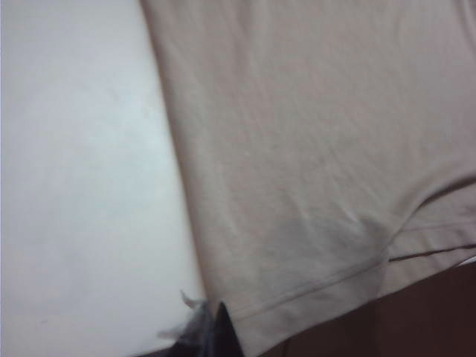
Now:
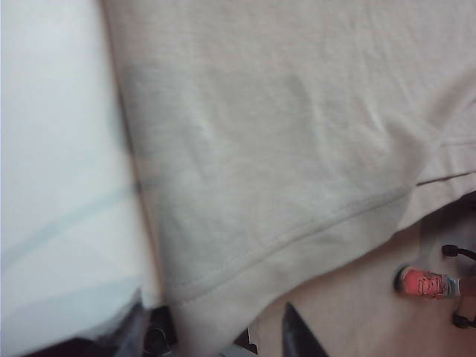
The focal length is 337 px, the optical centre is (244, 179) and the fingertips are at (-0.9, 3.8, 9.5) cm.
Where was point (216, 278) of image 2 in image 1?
[245, 313]
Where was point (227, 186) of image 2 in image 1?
[248, 259]
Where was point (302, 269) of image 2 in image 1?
[307, 317]
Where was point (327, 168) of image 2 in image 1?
[317, 248]
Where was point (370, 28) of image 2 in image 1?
[337, 161]
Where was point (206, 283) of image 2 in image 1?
[239, 316]
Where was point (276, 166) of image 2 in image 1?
[280, 248]
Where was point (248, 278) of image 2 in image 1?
[266, 317]
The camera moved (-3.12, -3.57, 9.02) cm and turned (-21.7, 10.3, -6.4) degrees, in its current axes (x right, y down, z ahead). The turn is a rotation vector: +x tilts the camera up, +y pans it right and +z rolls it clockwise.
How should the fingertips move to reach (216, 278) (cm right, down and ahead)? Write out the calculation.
Match in image 1: (245, 313)
Lens distortion: small
Corrected for the turn = (245, 313) rotated by (21.7, -10.3, 6.4) degrees = (178, 176)
Shift in y = 176 - 278 = -102 px
Pixels from centre = 176 - 179 = -3 px
Depth = (focal length * move down - pixels from centre * move ahead) / shift = (337 * (-3.57) - (-3) * 9.02) / (-102) = (-1203.09 - (-27.06)) / (-102) = -1176.03 / (-102) = 11.5 cm
Right of the camera = (x - centre x) * depth / focal length = (216 - 244) * 11.5 / 337 = -1.0 cm
Down from the camera = (y - centre y) * depth / focal length = (278 - 179) * 11.5 / 337 = 3.4 cm
Offset = (right, down, depth) - fingertips = (-1.0, 3.4, 11.5) - (-0.9, 3.8, 9.5) = (-0.1, -0.4, 2.0) cm
Would closing now pinch that exact spot? no
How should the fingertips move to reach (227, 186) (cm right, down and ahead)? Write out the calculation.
Match in image 1: (248, 259)
Lens distortion: small
Corrected for the turn = (248, 259) rotated by (21.7, -10.3, 6.4) degrees = (185, 126)
Shift in y = 126 - 186 = -60 px
Pixels from centre = 126 - 179 = -53 px
Depth = (focal length * move down - pixels from centre * move ahead) / shift = (337 * (-3.57) - (-53) * 9.02) / (-60) = (-1203.09 - (-478.06)) / (-60) = -725.03 / (-60) = 12.1 cm
Right of the camera = (x - centre x) * depth / focal length = (227 - 244) * 12.1 / 337 = -0.6 cm
Down from the camera = (y - centre y) * depth / focal length = (186 - 179) * 12.1 / 337 = 0.3 cm
Offset = (right, down, depth) - fingertips = (-0.6, 0.3, 12.1) - (-0.9, 3.8, 9.5) = (0.3, -3.5, 2.6) cm
Would closing now pinch that exact spot? no
